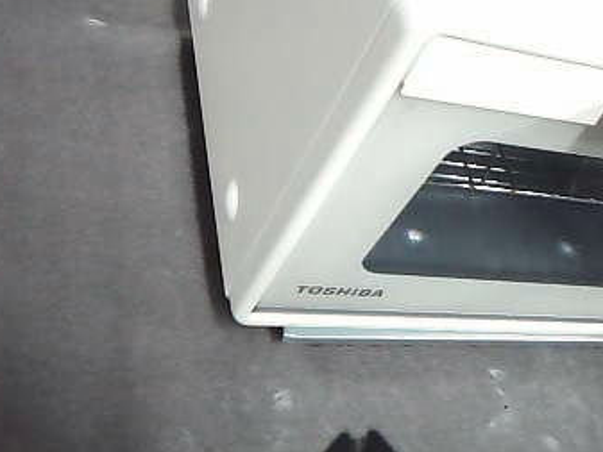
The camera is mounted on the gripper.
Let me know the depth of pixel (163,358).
Depth: 36.0 cm.
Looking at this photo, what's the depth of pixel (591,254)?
The camera is 46.2 cm from pixel (591,254).
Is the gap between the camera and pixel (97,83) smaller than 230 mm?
no
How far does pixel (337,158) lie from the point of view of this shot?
27.0 cm or so.
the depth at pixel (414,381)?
40.0 cm from the camera.
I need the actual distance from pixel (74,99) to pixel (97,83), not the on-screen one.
I'd say 1.8 cm.
